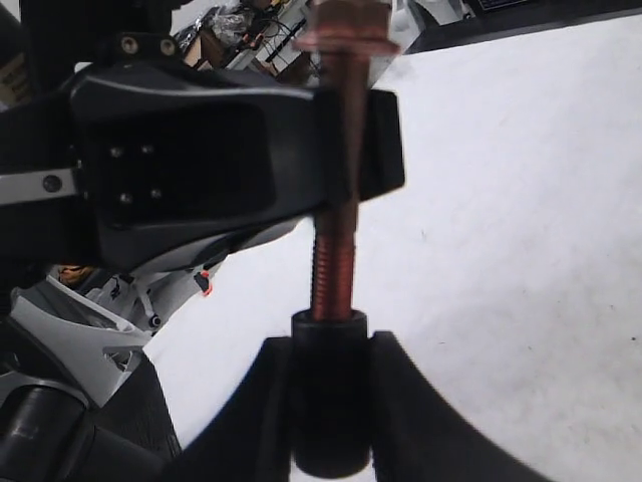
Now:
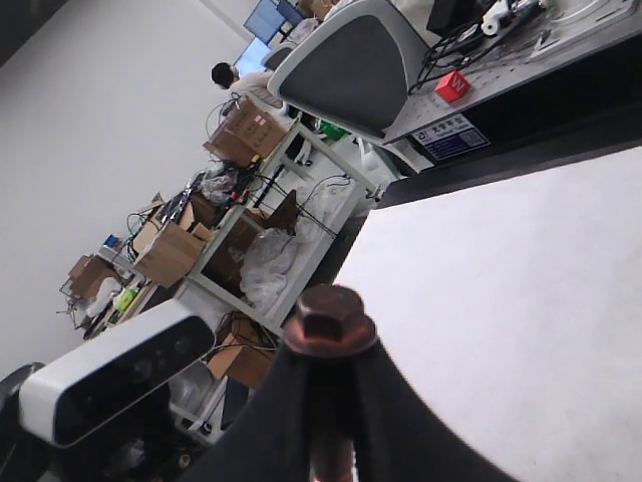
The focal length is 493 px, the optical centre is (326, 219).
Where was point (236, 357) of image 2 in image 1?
hidden
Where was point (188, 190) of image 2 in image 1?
[198, 24]
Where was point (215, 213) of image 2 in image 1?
[223, 55]
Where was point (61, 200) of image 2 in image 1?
hidden
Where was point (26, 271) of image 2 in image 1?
hidden
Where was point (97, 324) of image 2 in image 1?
hidden
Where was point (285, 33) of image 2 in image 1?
out of view
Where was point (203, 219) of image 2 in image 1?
[210, 58]
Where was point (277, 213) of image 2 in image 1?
[289, 69]
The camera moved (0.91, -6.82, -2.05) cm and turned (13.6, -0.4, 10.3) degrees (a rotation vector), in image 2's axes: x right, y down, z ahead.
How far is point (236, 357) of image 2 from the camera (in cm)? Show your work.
Match in image 1: hidden, so can't triangulate
Estimated depth ~ 207.4 cm
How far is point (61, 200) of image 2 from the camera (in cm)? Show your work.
Match in image 1: hidden, so can't triangulate
Estimated depth ~ 333.5 cm
